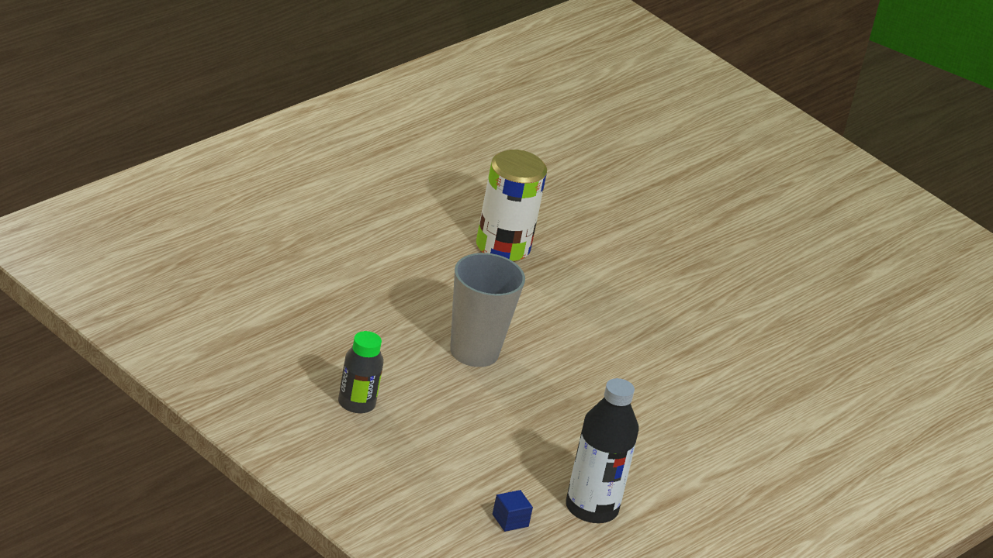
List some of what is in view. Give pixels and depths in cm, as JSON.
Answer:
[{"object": "cube", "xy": [512, 511], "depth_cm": 329.7}, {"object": "cup", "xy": [483, 306], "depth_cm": 347.5}]

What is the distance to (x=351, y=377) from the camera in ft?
11.185

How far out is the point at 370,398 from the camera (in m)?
3.427

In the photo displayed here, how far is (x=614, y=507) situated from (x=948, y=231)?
0.785m

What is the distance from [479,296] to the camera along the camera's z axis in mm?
3466

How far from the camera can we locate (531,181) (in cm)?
364.2

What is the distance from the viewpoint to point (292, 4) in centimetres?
582.3

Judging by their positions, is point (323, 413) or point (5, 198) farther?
point (5, 198)

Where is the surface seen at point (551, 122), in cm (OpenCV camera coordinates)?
(6.9, -19.8, 397.3)

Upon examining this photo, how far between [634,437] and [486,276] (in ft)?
1.098

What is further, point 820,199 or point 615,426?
point 820,199

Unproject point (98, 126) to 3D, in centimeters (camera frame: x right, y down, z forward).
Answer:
(-68.3, -26.2, 539.5)

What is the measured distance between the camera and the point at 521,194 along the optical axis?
3649mm

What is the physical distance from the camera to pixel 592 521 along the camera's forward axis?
3.346 metres

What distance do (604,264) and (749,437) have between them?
336 millimetres

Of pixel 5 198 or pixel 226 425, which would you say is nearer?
pixel 226 425

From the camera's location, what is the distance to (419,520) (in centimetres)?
330.5

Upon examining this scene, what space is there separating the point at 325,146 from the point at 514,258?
30.5 centimetres
